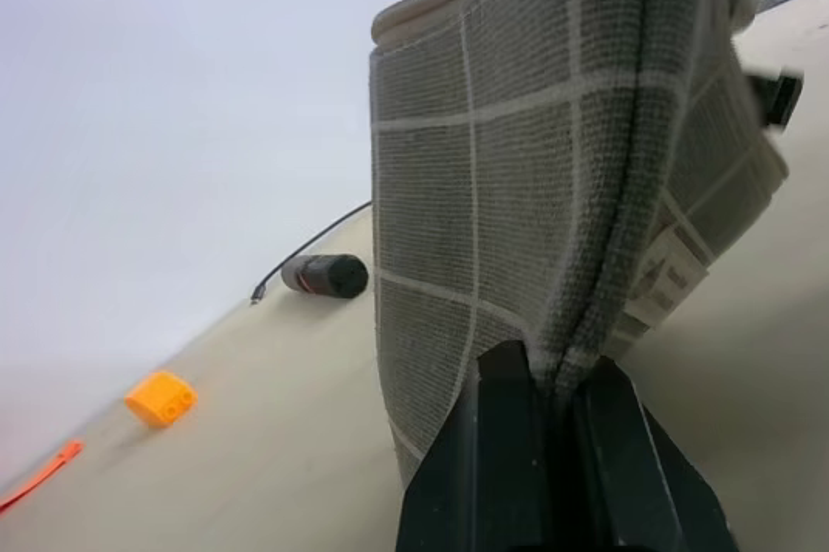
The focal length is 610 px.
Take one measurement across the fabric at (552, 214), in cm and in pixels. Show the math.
Real size ≈ 10.6 cm
Edges: (375, 219), (763, 209)
Size in the image = √((763 - 375)² + (219 - 209)²) = 388 px
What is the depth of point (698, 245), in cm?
15.1
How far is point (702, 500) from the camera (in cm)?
6.5
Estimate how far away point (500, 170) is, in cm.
11.5
